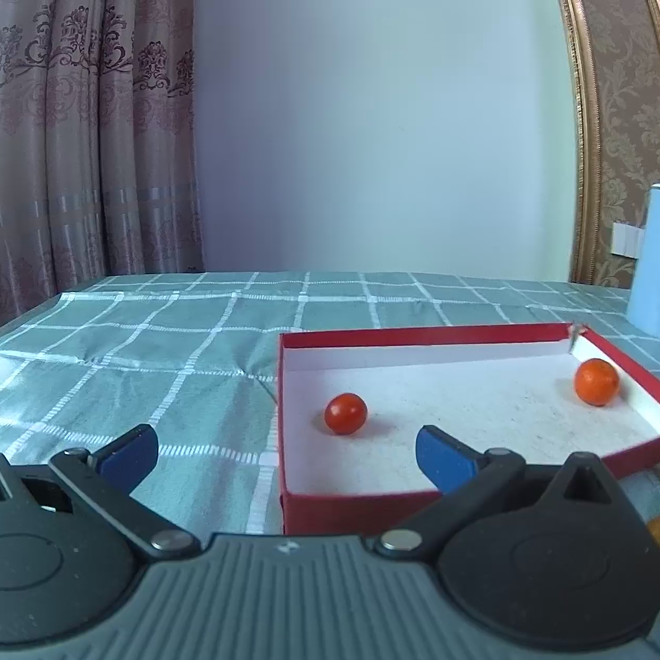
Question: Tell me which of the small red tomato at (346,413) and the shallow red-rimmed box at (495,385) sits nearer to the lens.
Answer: the small red tomato

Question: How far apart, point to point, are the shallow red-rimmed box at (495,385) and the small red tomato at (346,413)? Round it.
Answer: 6 in

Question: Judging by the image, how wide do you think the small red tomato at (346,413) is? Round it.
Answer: 1 in

